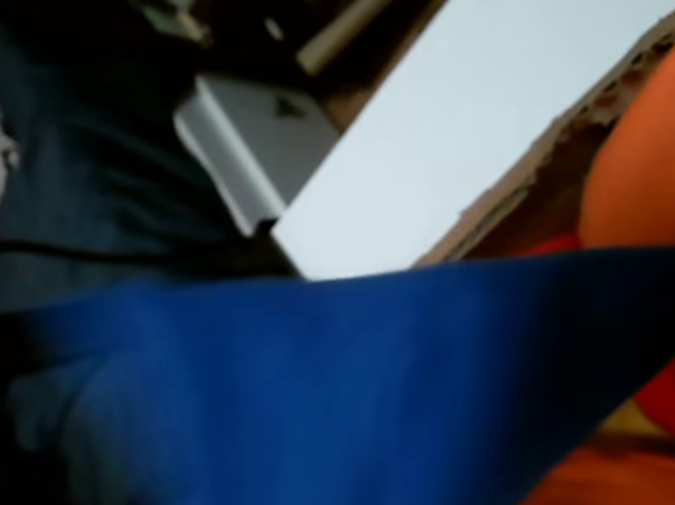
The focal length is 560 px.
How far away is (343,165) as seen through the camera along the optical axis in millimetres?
241

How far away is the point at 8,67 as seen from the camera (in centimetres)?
55.4

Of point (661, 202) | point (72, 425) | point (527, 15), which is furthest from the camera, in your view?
point (72, 425)

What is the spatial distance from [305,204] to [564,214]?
129 millimetres

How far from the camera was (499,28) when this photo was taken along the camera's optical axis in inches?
7.74

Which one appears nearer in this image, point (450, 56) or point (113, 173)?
point (450, 56)

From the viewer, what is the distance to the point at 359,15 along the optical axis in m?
0.637

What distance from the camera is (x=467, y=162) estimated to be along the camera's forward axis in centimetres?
20.5

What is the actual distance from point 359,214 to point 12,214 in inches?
19.46

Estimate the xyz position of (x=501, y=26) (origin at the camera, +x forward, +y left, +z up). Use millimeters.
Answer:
(196, -54, 74)

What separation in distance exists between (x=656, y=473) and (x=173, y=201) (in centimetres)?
46.9

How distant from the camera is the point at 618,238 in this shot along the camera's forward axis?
11.2 cm

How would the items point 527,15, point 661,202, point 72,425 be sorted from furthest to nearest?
1. point 72,425
2. point 527,15
3. point 661,202

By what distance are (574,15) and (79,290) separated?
1.470 ft

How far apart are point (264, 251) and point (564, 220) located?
0.484 ft

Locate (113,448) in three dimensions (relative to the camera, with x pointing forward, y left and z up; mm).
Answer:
(429, 176, -154)

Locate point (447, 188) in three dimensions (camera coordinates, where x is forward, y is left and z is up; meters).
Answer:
(0.210, -0.040, 0.023)

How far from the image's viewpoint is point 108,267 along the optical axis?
463 millimetres

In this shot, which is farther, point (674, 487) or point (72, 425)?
point (72, 425)

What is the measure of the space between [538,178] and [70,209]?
48.5cm

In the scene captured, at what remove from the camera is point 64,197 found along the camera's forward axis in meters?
0.520

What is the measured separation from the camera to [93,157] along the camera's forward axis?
20.42 inches
